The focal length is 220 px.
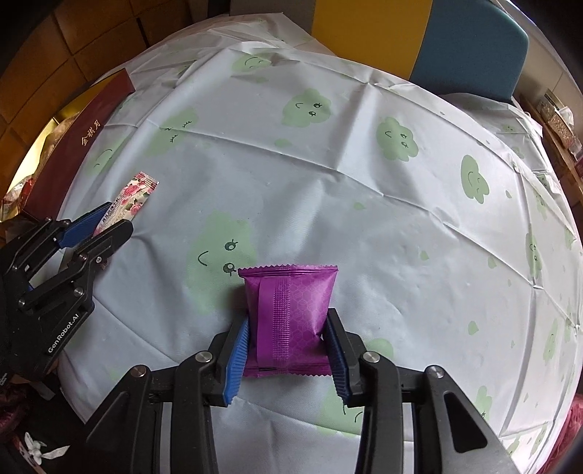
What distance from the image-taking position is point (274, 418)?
0.11 metres

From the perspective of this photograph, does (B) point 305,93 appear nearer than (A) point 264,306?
No

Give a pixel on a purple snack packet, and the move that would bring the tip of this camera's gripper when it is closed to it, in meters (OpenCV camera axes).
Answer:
[288, 317], offset (0.000, -0.006, -0.026)

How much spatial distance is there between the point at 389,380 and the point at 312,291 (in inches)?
2.24

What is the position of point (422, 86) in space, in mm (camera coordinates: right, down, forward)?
(469, -576, 496)

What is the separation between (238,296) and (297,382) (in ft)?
0.21

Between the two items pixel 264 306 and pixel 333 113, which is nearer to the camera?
pixel 264 306

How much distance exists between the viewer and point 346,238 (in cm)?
14.4

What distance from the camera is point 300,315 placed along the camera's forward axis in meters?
0.10

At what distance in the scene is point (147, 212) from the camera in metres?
0.15

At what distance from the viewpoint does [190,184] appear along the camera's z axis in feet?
0.51

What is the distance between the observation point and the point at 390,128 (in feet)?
0.59

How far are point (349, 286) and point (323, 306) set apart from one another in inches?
1.32

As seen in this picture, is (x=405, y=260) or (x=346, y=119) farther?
(x=346, y=119)

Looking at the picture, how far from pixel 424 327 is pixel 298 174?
0.466ft

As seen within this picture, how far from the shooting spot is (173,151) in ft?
0.55

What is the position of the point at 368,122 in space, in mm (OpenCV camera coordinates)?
(80, -129, 181)

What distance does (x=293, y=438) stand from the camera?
102 millimetres
